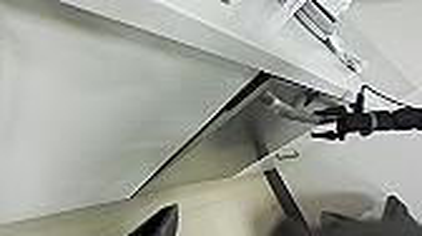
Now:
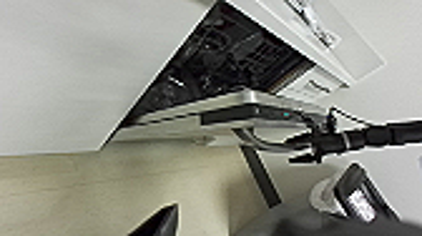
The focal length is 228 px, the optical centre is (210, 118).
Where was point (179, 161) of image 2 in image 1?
[205, 195]
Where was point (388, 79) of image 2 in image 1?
out of view
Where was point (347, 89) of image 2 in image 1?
hidden
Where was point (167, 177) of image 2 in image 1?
[195, 214]
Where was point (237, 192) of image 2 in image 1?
[264, 221]
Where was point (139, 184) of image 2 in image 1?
hidden
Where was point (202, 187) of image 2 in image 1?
[229, 220]
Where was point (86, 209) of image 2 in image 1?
out of view
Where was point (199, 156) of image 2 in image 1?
[224, 187]
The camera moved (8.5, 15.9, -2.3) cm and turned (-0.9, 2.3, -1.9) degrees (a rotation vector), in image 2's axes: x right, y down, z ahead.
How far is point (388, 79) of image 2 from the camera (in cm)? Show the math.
Match in image 1: out of view, so can't triangulate
Estimated depth: about 119.9 cm
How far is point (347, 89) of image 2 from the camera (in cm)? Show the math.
Match in image 1: hidden, so can't triangulate
Estimated depth: about 131.4 cm
